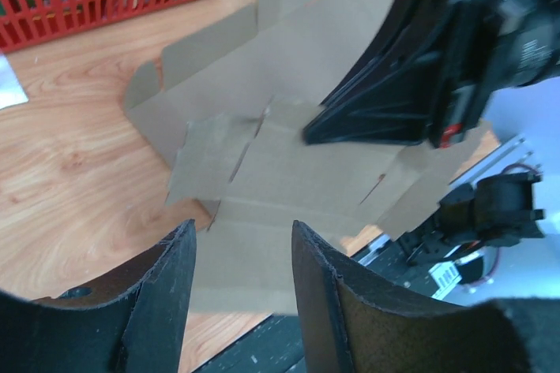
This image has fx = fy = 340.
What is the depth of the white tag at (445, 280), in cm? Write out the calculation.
Real size ≈ 4.6 cm
Edge pixels: (443, 263), (447, 293)
Size in pixels = √((447 − 443)² + (293 − 263)²) = 30 px
Depth = focal length × real size ÷ size in pixels = 340 × 4.6 ÷ 30 = 52.1 cm
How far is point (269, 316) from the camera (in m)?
0.422
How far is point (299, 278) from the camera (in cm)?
12.5
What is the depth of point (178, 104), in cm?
45.4
